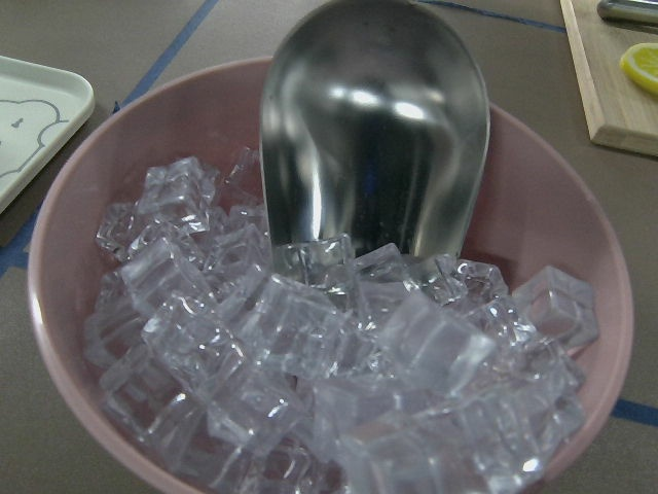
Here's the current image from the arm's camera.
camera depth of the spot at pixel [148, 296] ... 6.8in
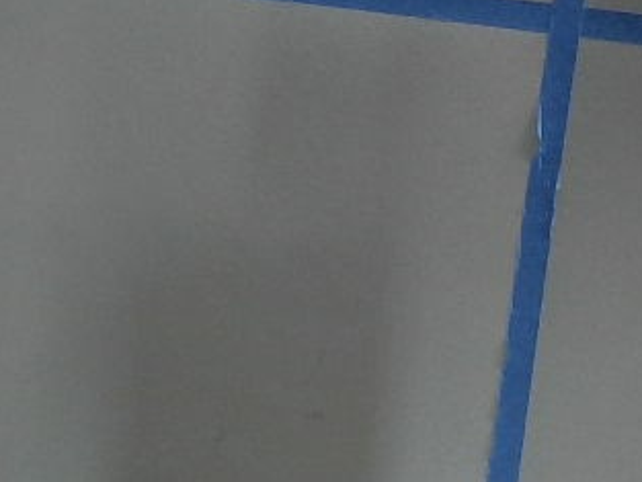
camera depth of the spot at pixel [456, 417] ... 12.2in
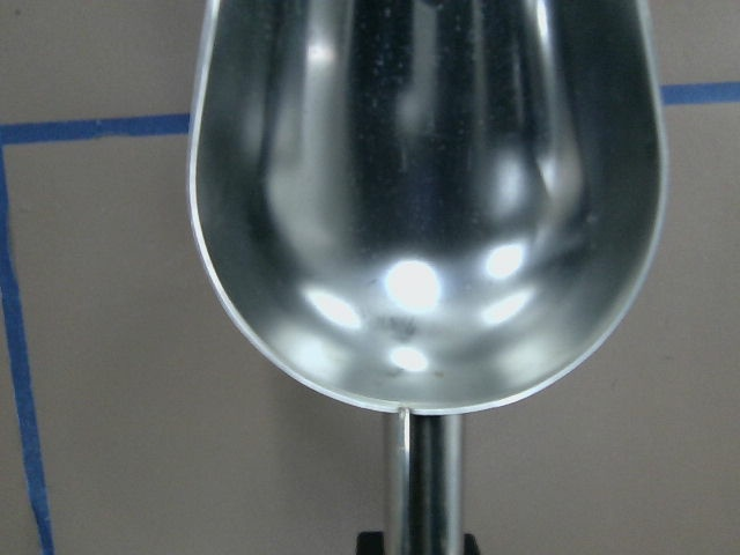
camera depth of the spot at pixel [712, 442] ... 11.6in
